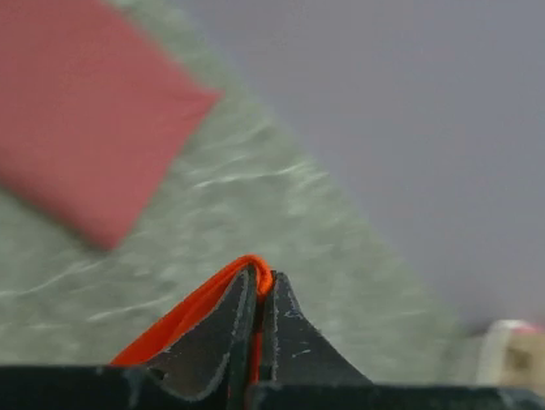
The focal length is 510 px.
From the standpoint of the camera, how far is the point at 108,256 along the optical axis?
46.6 centimetres

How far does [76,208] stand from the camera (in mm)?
422

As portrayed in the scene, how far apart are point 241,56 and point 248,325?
0.546m

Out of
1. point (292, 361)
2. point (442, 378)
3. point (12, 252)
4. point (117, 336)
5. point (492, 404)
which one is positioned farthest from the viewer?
point (442, 378)

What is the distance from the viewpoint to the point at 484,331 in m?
0.786

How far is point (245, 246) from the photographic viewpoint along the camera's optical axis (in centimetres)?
57.4

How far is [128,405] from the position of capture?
3.5 cm

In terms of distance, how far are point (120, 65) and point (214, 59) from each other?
0.514 ft

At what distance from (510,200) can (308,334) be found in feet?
1.876

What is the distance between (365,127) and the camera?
0.606m

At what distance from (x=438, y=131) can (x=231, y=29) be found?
0.261m

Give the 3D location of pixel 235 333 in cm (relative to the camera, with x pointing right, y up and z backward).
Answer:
(-0.7, -2.4, -9.6)

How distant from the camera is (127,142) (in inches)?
18.14

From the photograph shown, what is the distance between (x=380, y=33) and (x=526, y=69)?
144 millimetres

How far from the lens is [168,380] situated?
7.2 centimetres

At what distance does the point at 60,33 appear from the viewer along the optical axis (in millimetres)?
468

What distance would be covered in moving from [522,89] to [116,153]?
38.9 cm

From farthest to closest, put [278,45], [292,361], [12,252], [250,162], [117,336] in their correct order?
[250,162] > [278,45] > [117,336] > [12,252] > [292,361]

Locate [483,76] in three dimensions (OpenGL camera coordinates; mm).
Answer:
(208, 127, -501)

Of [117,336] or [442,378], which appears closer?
[117,336]

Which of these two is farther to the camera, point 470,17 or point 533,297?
point 533,297

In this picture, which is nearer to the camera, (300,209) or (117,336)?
(117,336)

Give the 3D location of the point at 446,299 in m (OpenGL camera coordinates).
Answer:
(0.270, -0.147, -0.778)
